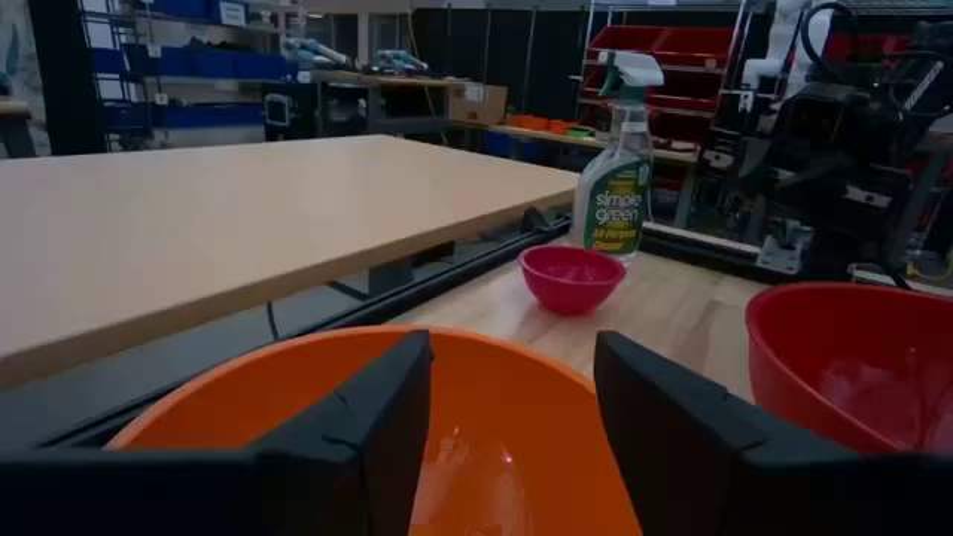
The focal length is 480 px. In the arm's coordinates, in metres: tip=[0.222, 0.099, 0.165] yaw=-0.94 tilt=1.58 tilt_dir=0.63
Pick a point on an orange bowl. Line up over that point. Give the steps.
Orange bowl: at (521, 477)
Where the gripper would land: below the image
Error right in the image ≈ 0.027 m
Error up in the image ≈ 0.117 m
Image right, in the arm's axes = (cos(yaw), sin(yaw)) = (cos(-0.94), sin(-0.94)) = (0.590, -0.808)
Image up, in the arm's axes = (-sin(yaw), cos(yaw)) = (0.808, 0.590)
Move = error right × image right + error up × image up = 0.027 × (0.590, -0.808) + 0.117 × (0.808, 0.590) = (0.110, 0.047) m
Goal = tip + move = (0.222, 0.099) + (0.110, 0.047) = (0.332, 0.146) m
Length of the move = √(0.110² + 0.047²) = 0.120 m
Already lined up (within 0.02 m)? 0.120 ≥ 0.02, so no
